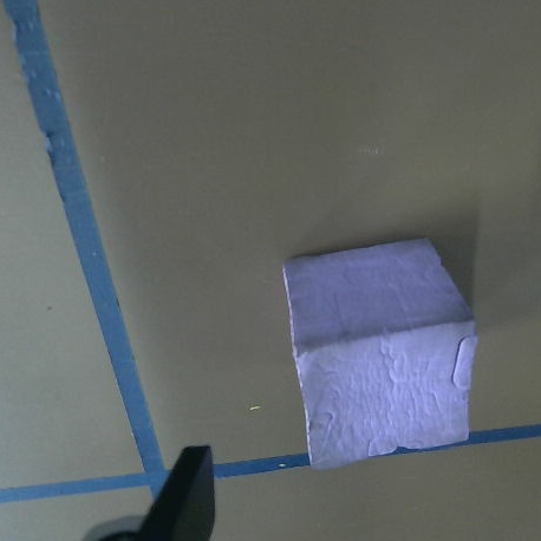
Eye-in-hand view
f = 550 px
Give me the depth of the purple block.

17.8 centimeters

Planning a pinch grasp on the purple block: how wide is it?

5.9 centimeters

